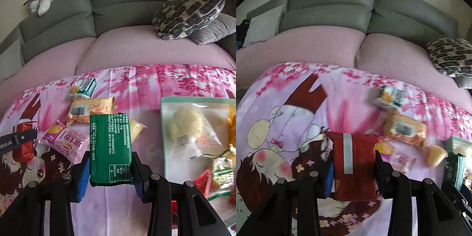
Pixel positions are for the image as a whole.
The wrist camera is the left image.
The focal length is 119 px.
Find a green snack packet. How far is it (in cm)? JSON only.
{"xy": [110, 147], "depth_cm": 10.7}
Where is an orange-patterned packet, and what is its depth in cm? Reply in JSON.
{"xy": [91, 108], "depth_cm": 21.0}
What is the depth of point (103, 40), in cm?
50.8
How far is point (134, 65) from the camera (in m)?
0.324
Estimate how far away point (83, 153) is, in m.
0.185
